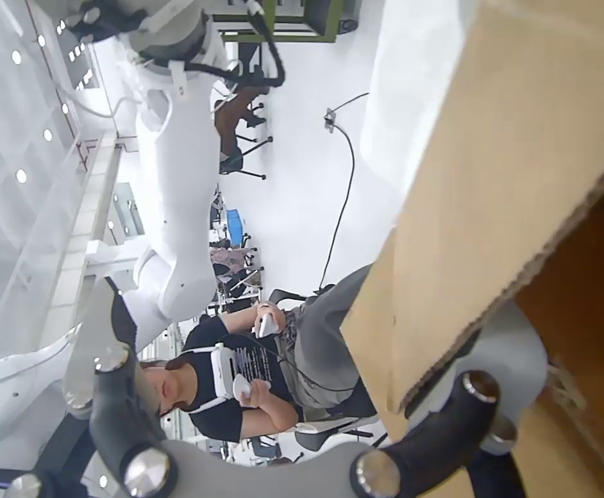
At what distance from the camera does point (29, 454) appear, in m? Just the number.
0.317
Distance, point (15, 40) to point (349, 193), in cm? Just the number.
619.4
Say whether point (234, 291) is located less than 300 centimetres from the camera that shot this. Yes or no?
No.
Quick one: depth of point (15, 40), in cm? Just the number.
431.5
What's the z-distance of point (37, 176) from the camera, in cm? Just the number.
464.0
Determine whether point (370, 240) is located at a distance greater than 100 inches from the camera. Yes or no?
No.
